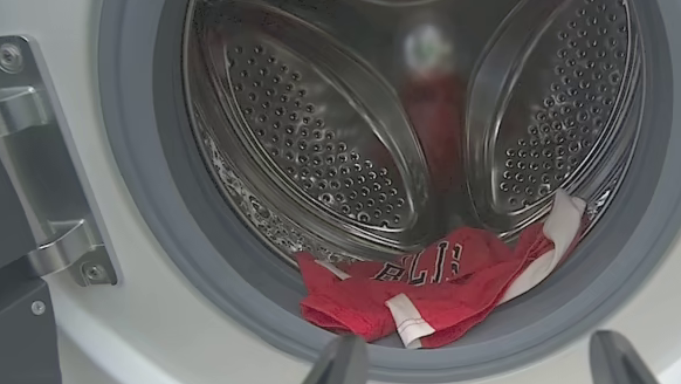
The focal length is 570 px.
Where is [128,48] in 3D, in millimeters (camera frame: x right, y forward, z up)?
(-95, 300, 64)

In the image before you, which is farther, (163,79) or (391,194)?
(391,194)

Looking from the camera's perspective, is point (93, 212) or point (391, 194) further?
point (391, 194)

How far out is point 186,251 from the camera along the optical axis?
334mm

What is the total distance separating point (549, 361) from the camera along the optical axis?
296 mm

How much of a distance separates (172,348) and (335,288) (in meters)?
0.10

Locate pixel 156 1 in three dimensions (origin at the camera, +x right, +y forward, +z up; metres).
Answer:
(-0.080, 0.292, 0.083)

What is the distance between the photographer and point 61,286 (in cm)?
34.9

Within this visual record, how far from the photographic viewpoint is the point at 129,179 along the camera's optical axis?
324 millimetres

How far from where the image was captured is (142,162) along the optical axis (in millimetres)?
319

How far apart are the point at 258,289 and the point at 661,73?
246mm

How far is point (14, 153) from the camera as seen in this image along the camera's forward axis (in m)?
0.32

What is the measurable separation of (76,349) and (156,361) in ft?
0.14

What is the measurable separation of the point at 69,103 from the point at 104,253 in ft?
0.26

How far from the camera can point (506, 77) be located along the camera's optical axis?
589mm

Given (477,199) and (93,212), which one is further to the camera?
(477,199)

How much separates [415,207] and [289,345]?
341mm

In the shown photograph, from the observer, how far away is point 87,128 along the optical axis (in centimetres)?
31.8

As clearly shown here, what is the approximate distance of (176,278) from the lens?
34.1 cm

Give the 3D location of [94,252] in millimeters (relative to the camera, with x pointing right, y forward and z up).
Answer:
(-131, 339, -34)

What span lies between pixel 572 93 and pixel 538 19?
8.3cm
